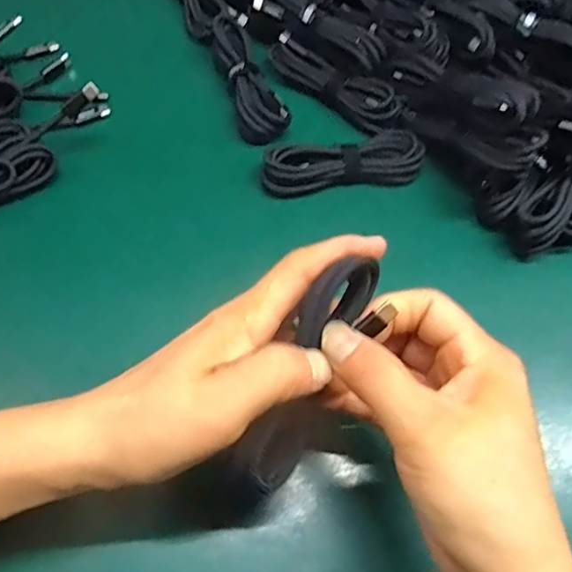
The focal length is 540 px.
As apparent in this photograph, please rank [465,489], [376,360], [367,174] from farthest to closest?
[367,174], [376,360], [465,489]

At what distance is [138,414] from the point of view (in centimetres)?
19.8

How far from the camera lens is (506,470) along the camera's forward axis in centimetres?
18.8

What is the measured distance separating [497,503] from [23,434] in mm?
173

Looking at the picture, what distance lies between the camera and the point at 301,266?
23.2 cm

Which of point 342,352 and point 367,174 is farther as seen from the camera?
point 367,174

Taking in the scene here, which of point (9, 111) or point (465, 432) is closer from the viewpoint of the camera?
point (465, 432)

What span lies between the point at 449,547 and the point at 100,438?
5.11 inches

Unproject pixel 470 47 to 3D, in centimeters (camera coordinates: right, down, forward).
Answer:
(13.2, -17.2, 39.6)

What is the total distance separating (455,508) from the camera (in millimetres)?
185

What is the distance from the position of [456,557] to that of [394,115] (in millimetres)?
304

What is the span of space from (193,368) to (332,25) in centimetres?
31.4

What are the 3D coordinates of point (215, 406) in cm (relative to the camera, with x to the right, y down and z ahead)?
(-2.5, 4.3, 19.2)

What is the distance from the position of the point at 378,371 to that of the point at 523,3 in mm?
334

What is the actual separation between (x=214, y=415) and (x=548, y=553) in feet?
0.40

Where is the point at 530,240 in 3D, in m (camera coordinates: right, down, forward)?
(0.153, -0.029, 0.344)

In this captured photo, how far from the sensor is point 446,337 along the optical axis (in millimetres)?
225

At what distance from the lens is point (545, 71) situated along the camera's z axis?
0.39 m

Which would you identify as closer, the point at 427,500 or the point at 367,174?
the point at 427,500

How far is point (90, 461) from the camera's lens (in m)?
0.20

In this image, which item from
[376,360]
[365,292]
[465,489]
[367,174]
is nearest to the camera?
[465,489]

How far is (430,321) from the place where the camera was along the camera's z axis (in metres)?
0.23

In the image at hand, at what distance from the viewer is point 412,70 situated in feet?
1.27
